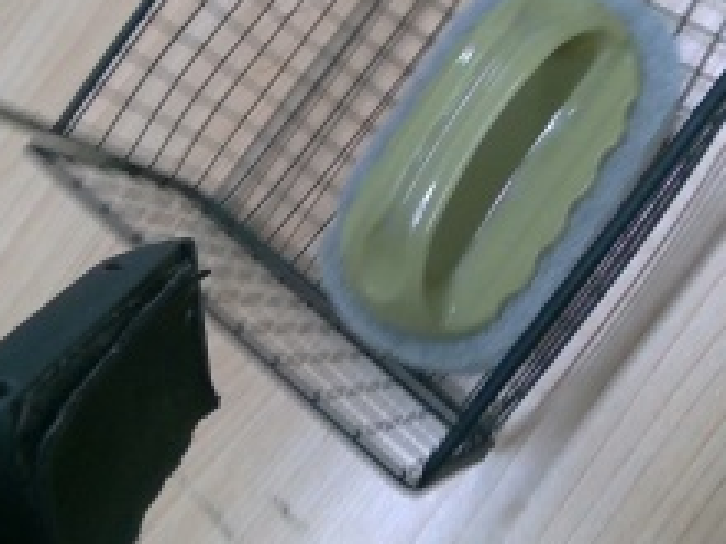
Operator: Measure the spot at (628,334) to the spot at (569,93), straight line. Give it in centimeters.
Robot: 7.8 centimeters
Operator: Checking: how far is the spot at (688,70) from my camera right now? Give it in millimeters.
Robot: 221 millimeters
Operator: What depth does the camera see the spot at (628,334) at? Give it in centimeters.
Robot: 22.0 centimeters
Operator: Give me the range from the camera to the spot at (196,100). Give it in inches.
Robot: 11.4 inches
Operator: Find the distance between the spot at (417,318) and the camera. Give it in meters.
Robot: 0.206 meters
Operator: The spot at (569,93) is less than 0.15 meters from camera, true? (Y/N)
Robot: N
